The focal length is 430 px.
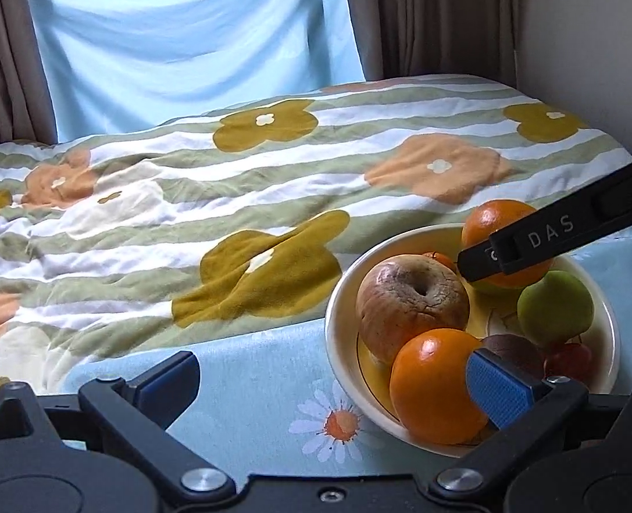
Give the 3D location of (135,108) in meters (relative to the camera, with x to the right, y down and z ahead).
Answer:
(-0.648, -0.526, 1.390)

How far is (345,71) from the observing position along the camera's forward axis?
58.76 inches

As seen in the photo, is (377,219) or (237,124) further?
(237,124)

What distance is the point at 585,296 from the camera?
0.244m

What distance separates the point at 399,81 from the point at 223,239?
793 mm

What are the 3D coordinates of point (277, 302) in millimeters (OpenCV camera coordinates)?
(-53, 64, 591)

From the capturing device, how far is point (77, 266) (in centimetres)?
74.4

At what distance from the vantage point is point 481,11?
1239 millimetres

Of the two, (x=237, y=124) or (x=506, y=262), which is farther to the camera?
(x=237, y=124)

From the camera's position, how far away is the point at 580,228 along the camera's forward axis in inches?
5.43

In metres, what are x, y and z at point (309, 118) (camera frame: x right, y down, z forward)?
(-0.019, -0.338, 1.031)

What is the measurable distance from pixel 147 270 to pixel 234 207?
0.208 m

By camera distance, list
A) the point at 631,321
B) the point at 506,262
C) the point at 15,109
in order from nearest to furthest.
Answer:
the point at 506,262
the point at 631,321
the point at 15,109

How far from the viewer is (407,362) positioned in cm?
20.0

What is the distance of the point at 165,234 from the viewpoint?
0.782m

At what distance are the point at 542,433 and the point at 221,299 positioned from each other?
588 mm

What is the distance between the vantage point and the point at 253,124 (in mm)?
1055

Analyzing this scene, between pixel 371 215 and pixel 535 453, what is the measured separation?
63.1 cm

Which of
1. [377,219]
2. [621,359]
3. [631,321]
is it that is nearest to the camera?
[621,359]

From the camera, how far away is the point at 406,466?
22.9cm

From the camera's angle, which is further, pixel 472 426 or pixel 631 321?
pixel 631 321

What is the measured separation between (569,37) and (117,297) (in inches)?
52.14

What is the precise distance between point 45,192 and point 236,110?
58.3cm
